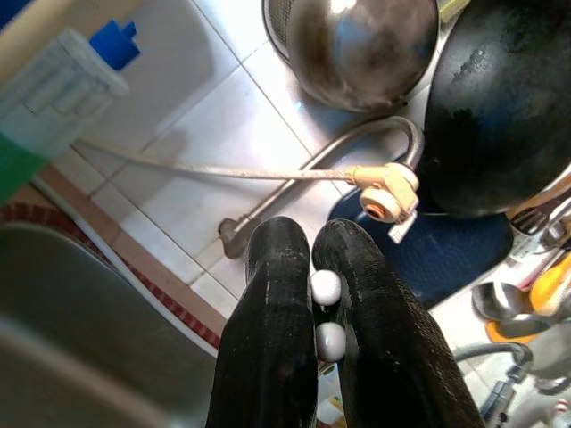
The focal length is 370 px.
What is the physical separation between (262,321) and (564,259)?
2.592 ft

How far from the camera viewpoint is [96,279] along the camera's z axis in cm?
42.8

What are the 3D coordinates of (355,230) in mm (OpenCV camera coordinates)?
(17, 4, 88)

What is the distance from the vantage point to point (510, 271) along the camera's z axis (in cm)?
66.6

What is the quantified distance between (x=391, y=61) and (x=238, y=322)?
383 millimetres

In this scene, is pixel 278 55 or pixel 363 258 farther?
pixel 278 55

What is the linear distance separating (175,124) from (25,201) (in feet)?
0.630

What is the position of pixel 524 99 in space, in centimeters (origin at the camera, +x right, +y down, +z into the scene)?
(24.6, -11.8, 36.9)

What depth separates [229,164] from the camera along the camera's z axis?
50.3cm

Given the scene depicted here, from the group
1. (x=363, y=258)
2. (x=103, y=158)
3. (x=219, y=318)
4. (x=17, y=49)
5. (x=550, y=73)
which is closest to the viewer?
(x=363, y=258)

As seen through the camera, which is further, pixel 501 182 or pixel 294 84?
pixel 294 84

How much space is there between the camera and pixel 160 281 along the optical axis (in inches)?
19.38

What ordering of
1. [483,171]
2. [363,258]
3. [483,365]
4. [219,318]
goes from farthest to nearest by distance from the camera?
[483,365], [219,318], [483,171], [363,258]

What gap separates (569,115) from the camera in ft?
1.232

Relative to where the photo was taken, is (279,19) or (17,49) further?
(279,19)

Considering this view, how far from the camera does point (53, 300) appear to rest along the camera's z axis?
424 millimetres

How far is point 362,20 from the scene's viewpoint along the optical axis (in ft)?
1.170

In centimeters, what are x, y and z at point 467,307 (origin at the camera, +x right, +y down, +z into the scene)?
(35.1, 18.4, 69.2)

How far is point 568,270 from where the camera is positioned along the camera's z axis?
0.626 metres

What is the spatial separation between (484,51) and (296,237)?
389 millimetres

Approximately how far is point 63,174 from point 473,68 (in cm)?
50.5

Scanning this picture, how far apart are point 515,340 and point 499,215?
30.7cm

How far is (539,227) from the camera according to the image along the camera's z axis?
0.589 meters
